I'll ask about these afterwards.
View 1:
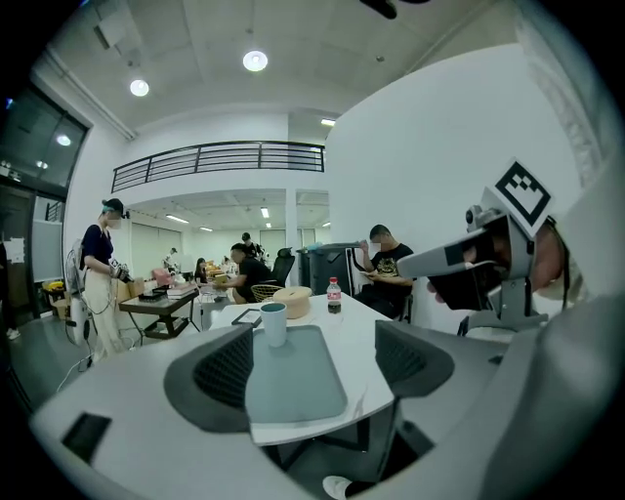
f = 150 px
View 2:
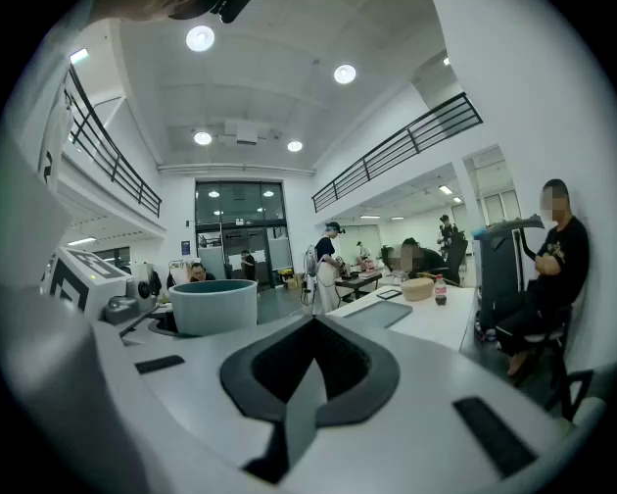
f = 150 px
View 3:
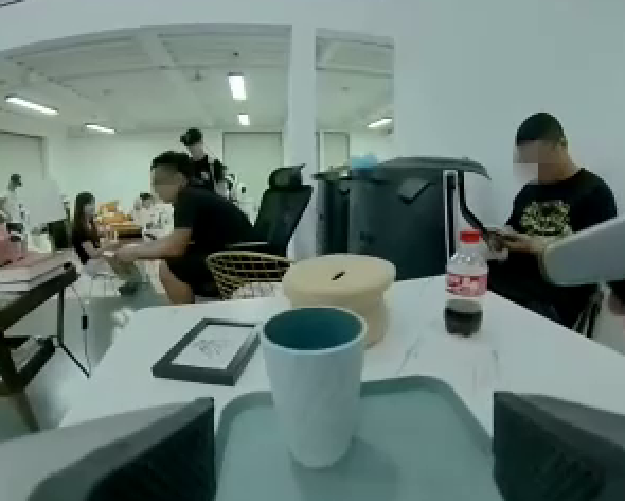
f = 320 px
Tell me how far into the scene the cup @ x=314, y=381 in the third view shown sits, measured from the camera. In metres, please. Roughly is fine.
0.2 meters.

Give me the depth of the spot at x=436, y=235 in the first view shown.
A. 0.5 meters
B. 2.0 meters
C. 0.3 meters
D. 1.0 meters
D.

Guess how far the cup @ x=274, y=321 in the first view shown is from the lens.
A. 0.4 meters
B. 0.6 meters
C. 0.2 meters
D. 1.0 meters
A.

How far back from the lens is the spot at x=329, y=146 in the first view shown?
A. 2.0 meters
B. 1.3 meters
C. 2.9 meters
C.

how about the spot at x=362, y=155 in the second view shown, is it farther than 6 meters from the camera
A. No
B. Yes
A.

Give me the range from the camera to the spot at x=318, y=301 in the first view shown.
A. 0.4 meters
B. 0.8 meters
B.

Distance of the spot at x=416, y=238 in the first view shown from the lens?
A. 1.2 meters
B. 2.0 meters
A.

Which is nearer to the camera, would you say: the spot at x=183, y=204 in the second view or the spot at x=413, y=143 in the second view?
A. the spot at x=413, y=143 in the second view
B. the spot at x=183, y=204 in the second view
A.

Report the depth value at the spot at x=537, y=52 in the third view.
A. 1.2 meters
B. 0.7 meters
A.

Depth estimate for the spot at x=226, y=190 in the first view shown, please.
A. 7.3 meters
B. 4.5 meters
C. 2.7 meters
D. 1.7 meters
C.

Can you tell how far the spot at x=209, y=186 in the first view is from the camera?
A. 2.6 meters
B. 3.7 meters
A.

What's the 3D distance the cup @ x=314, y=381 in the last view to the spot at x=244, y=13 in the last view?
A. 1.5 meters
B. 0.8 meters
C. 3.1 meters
C.

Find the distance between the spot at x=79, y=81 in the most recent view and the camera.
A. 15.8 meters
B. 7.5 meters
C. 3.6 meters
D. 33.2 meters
C.

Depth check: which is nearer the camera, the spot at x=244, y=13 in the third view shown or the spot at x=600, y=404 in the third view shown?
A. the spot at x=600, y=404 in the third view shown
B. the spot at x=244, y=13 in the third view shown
A.

